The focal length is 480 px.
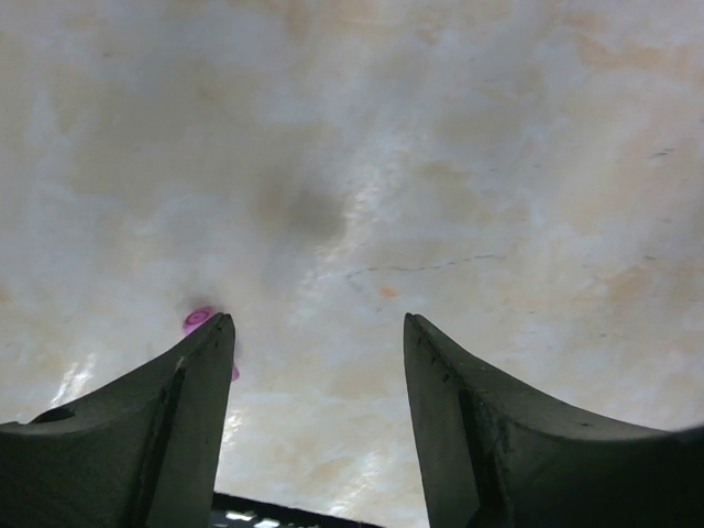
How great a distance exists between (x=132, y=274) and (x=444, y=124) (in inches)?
4.93

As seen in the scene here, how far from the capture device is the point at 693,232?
22.7 centimetres

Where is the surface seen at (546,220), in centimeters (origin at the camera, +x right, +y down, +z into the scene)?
(8.0, -1.8, 20.3)

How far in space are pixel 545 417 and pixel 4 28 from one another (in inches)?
6.49

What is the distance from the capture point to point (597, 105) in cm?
18.6

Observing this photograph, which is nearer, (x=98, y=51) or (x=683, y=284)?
(x=98, y=51)

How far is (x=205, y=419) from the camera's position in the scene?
0.11 m

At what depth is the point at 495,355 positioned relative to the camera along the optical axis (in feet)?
0.75

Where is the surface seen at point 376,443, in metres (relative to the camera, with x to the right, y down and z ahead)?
(0.012, 0.088, 0.234)

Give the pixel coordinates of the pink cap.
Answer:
(197, 321)

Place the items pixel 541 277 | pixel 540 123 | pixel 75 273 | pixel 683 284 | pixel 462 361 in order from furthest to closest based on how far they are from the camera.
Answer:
pixel 683 284 → pixel 541 277 → pixel 540 123 → pixel 75 273 → pixel 462 361

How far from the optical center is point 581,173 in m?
0.20

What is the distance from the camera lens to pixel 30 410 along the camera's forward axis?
7.05 inches

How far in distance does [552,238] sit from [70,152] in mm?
187

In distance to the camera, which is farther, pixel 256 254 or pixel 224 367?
pixel 256 254

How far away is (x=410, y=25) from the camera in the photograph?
15.6cm

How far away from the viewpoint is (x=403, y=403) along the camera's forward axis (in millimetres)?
227
